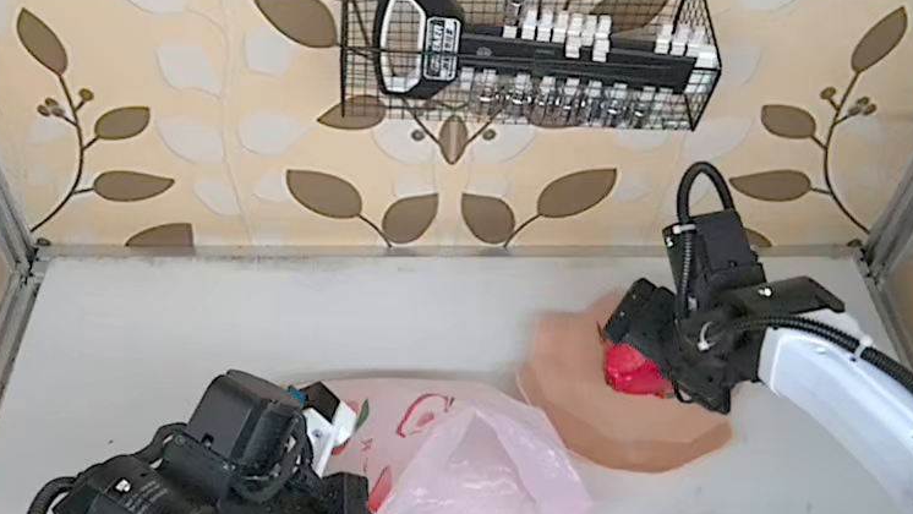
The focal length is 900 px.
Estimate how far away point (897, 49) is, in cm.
101.7
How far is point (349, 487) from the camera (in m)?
0.65
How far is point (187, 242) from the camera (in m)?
1.26
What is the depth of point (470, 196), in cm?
120.0
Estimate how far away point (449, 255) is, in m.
1.26
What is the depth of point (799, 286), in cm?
67.8
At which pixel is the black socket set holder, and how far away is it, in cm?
(425, 44), 85.5 cm
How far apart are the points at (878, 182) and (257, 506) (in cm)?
96.7
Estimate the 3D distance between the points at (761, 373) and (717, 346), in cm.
3.7
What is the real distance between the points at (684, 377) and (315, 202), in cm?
57.6
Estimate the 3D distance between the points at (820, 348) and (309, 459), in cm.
36.2
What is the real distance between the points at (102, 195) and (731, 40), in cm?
80.4
